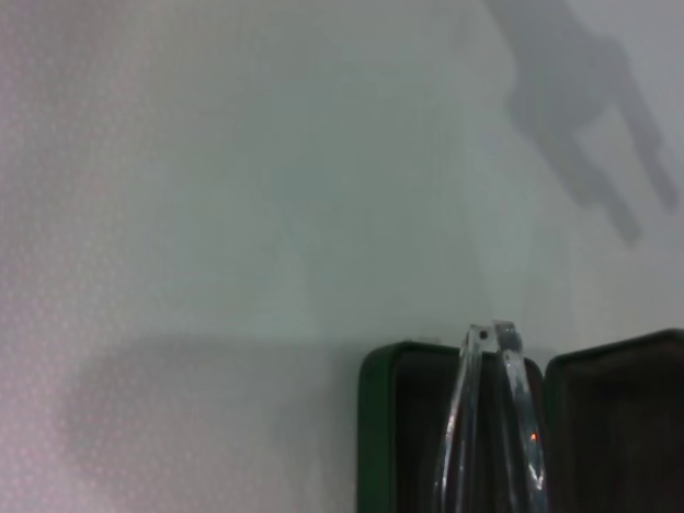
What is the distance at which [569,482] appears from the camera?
0.658 ft

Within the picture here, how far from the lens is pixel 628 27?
34.4 cm

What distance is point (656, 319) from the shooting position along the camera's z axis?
29.5 centimetres

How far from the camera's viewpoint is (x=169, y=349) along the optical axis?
167mm

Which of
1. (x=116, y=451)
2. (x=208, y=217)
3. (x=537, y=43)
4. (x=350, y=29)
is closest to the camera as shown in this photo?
(x=116, y=451)

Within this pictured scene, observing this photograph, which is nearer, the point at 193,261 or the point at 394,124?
the point at 193,261

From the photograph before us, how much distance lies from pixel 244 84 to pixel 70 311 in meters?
0.085

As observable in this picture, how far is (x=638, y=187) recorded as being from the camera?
12.33 inches

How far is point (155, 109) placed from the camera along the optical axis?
0.182 m

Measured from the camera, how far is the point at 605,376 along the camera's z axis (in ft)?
0.636

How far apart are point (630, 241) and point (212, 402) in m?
0.212

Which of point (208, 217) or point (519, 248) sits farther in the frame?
point (519, 248)

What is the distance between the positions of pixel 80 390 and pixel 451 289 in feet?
0.406

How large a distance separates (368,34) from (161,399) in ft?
0.475

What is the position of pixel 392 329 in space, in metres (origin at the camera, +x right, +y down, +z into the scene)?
(0.016, 0.023, 0.209)

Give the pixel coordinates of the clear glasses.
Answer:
[521,419]

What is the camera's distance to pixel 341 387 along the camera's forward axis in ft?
0.632

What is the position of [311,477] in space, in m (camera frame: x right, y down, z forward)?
(-0.008, 0.060, 0.180)

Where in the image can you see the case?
(377, 430)
